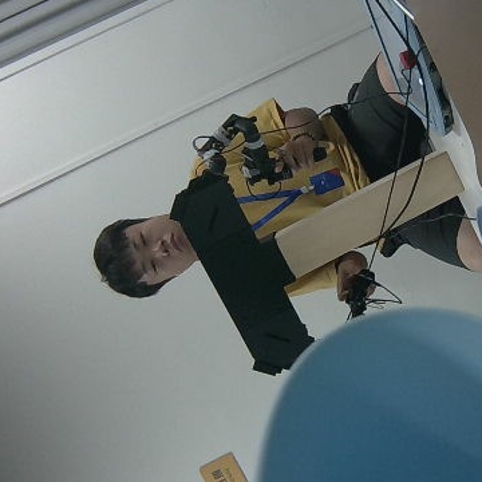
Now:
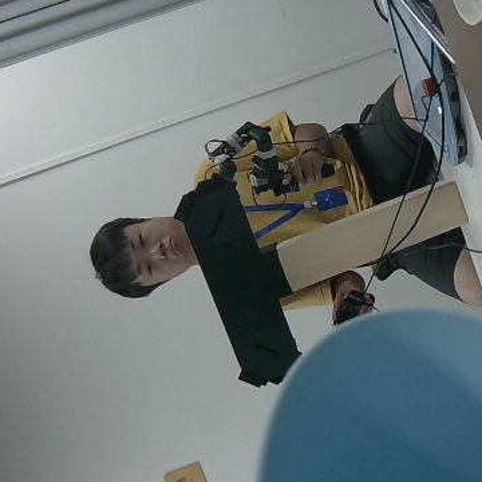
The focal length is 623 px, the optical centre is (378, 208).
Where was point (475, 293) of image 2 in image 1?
[480, 261]
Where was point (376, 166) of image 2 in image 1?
[368, 144]
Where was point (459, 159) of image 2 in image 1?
[447, 129]
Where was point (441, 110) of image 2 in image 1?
[422, 81]
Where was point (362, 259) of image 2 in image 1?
[362, 238]
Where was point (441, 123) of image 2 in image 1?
[423, 95]
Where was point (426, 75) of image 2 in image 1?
[403, 48]
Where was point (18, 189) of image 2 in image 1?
[20, 205]
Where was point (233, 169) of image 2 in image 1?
[223, 163]
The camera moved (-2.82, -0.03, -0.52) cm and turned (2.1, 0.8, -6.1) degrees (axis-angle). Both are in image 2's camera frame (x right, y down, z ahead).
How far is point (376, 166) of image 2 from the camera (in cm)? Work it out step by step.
Match in image 1: (368, 144)
Lens distortion: small
Without the rotation = (368, 144) rotated by (-2.1, -0.8, 6.1) degrees = (365, 166)
Parallax in x = 365 − 376 = -11 px
Pixels from centre = 365 − 378 = -13 px
Depth = (focal length × move right − pixels from centre × move ahead) / parallax = (623 × (-2.82) − (-13) × (-0.52)) / (-11) = (-1756.86 − 6.76) / (-11) = -1763.62 / (-11) = 160.3 cm
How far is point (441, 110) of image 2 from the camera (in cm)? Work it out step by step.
Match in image 1: (422, 81)
Lens distortion: small
Without the rotation = (422, 81) rotated by (-2.1, -0.8, 6.1) degrees = (425, 110)
Parallax in x = 425 − 441 = -16 px
Pixels from centre = 425 − 378 = 47 px
Depth = (focal length × move right − pixels from centre × move ahead) / parallax = (623 × (-2.82) − 47 × (-0.52)) / (-16) = (-1756.86 − (-24.44)) / (-16) = -1732.42 / (-16) = 108.3 cm
